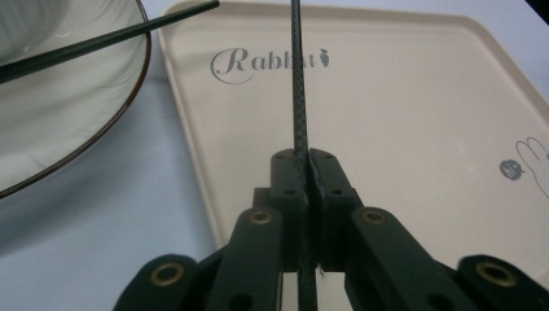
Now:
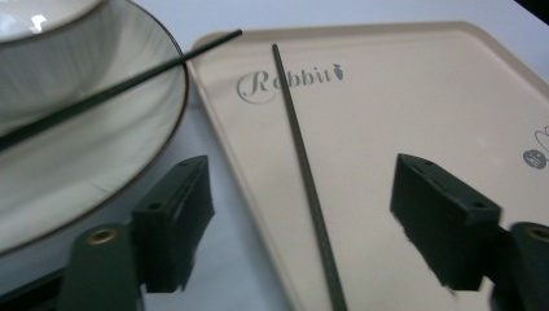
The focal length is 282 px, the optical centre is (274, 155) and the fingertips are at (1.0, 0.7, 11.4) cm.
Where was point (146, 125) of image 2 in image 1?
[101, 96]
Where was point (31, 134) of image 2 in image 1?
out of view
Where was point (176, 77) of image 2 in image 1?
[139, 46]
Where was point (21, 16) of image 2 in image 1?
out of view
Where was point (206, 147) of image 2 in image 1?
[167, 124]
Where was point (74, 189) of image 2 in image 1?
[9, 160]
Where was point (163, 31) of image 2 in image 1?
out of view
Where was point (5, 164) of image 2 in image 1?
out of view
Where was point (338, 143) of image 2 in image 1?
[311, 134]
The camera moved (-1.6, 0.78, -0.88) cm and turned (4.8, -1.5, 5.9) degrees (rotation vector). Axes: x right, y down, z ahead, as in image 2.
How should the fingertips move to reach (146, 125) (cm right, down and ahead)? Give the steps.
Match in image 1: (101, 96)
Lens distortion: small
With the camera's turn undone = (101, 96) rotated by (-4.8, 1.5, -5.9) degrees = (109, 138)
Shift in x = 109 - 146 = -37 px
Pixels from centre = 109 - 274 = -165 px
Depth = (focal length · move right - pixels from centre · move ahead) / shift = (282 · (-1.6) - (-165) · (-0.88)) / (-37) = (-451.2 - 145.2) / (-37) = -596.4 / (-37) = 16.1 cm
Right of the camera = (x - centre x) · depth / focal length = (146 - 274) · 16.1 / 282 = -7.3 cm
Down from the camera = (y - centre y) · depth / focal length = (125 - 155) · 16.1 / 282 = -1.7 cm
Offset = (right, down, depth) - fingertips = (-7.3, -1.7, 16.1) - (1.0, 0.7, 11.4) = (-8.3, -2.4, 4.7) cm
Would the fingertips close on that exact spot? no
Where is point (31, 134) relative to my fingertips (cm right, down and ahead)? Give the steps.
Match in image 1: out of view, so can't triangulate
Estimated depth ≈ 13.1 cm
Right of the camera = (x - centre x) · depth / focal length = (31 - 274) · 13.1 / 282 = -11.3 cm
Down from the camera = (y - centre y) · depth / focal length = (134 - 155) · 13.1 / 282 = -1.0 cm
Offset = (right, down, depth) - fingertips = (-11.3, -1.0, 13.1) - (1.0, 0.7, 11.4) = (-12.3, -1.7, 1.7) cm
Would the fingertips close on that exact spot? no
